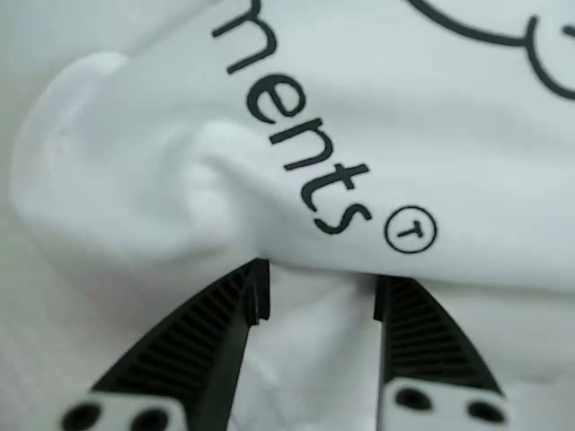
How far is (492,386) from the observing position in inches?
3.18

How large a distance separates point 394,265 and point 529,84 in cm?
5.8

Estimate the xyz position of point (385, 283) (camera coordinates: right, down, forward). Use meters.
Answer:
(0.029, 0.020, 0.120)

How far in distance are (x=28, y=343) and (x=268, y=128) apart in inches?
4.14

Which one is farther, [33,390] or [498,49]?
[33,390]

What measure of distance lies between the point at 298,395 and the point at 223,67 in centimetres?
10.8

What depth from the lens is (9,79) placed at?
104 mm

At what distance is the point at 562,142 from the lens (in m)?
0.106

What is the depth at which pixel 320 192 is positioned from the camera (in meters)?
0.115

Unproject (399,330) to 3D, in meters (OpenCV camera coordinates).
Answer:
(0.027, 0.028, 0.098)

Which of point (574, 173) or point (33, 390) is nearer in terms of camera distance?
point (574, 173)

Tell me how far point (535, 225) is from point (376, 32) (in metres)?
0.067

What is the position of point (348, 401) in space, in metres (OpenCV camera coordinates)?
(0.021, 0.063, 0.139)

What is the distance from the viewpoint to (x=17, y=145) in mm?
110

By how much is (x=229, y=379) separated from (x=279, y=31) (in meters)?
0.087

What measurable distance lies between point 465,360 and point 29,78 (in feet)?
0.408

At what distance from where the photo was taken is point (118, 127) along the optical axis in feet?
0.367

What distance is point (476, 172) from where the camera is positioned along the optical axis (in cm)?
11.0

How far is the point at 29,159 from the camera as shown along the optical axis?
0.370 ft

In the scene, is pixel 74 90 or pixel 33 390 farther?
pixel 33 390

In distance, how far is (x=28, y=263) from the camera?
12.2 cm
